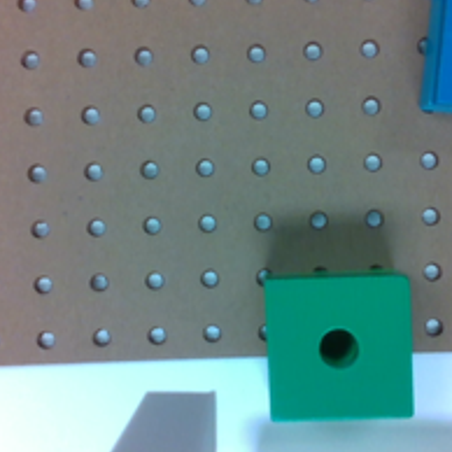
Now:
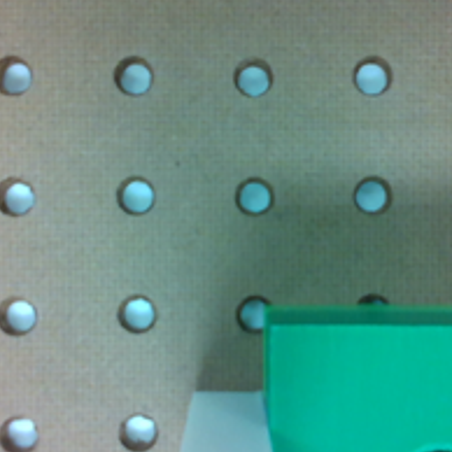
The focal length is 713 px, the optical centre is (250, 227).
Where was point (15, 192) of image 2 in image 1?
[151, 222]
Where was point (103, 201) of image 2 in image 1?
[192, 226]
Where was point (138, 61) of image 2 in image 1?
[206, 160]
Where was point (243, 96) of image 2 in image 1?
[256, 175]
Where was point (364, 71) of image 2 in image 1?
[313, 161]
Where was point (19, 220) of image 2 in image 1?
[154, 236]
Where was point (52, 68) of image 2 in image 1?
[167, 166]
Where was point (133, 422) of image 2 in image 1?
[209, 329]
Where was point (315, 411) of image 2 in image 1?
[290, 314]
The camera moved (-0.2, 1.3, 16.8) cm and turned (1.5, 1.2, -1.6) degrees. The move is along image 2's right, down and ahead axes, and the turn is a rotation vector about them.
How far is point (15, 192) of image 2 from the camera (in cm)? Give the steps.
Match in image 1: (151, 222)
Lens distortion: small
Corrected for the turn = (151, 222) rotated by (-1.5, -1.2, 1.6) degrees = (136, 238)
Shift in x = 136 - 15 = 121 px
Pixels from centre = 136 - 250 = -114 px
Depth = (focal length * move right - pixels from centre * move ahead) / shift = (713 * (-0.2) - (-114) * 16.8) / 121 = (-142.6 - (-1915.2)) / 121 = 1772.6 / 121 = 14.6 cm
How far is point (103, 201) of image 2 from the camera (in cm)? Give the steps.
Match in image 1: (192, 226)
Lens distortion: small
Corrected for the turn = (192, 226) rotated by (-1.5, -1.2, 1.6) degrees = (177, 243)
Shift in x = 177 - 103 = 74 px
Pixels from centre = 177 - 250 = -73 px
Depth = (focal length * move right - pixels from centre * move ahead) / shift = (713 * (-0.2) - (-73) * 16.8) / 74 = (-142.6 - (-1226.4)) / 74 = 1083.8 / 74 = 14.6 cm
